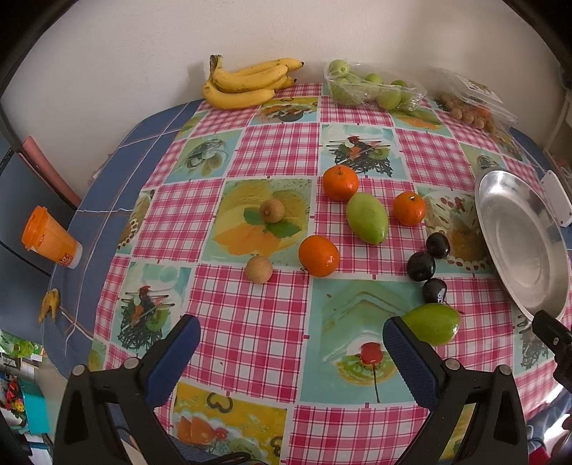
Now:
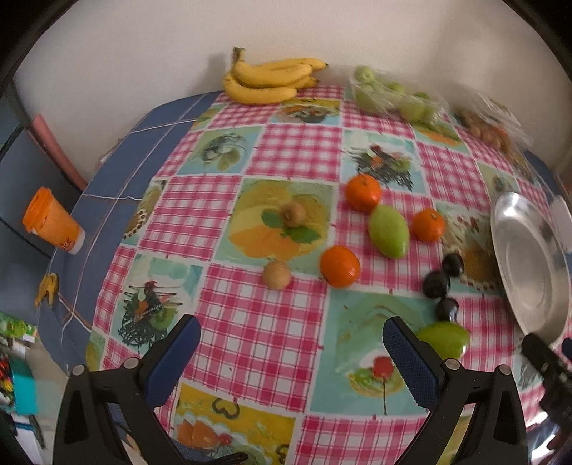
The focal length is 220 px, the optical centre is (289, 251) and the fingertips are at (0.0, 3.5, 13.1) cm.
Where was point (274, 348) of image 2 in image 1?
[261, 341]
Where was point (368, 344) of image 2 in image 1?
[354, 331]
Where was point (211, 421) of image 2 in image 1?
[207, 417]
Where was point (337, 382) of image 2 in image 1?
[325, 371]
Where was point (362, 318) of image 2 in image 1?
[346, 305]
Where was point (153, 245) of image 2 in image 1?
[145, 252]
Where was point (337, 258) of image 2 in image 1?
[315, 248]
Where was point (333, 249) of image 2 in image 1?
[311, 239]
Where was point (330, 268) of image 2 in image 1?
[308, 258]
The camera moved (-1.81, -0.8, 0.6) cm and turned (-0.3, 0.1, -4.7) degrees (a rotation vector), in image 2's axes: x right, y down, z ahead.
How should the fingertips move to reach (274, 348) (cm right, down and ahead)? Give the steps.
Match in image 1: (261, 341)
Lens distortion: small
With the camera's turn undone = (261, 341) rotated by (0.3, -0.1, 4.7) degrees = (253, 337)
Disparity in x = 253 - 274 = -21 px
Pixels from centre = 253 - 289 = -36 px
Depth = (focal length · move right - pixels from centre · move ahead) / disparity = (220 · (-1.81) - (-36) · 0.6) / (-21) = (-398.2 - (-21.6)) / (-21) = -376.6 / (-21) = 17.9 cm
Right of the camera ≈ -1.3 cm
Down from the camera ≈ 8.5 cm
From the fingertips = (right, down, depth) - fingertips = (-1.3, 8.5, 17.9) - (0.0, 3.5, 13.1) = (-1.3, 5.0, 4.8) cm
If I closed now, would that point be between the fingertips? no
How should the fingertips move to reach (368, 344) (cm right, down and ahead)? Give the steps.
Match in image 1: (354, 331)
Lens distortion: too large to triangulate
Estimated depth ≈ 16.8 cm
Right of the camera ≈ 6.8 cm
Down from the camera ≈ 8.0 cm
From the fingertips = (right, down, depth) - fingertips = (6.8, 8.0, 16.8) - (0.0, 3.5, 13.1) = (6.8, 4.5, 3.7) cm
If I closed now, would that point be between the fingertips? no
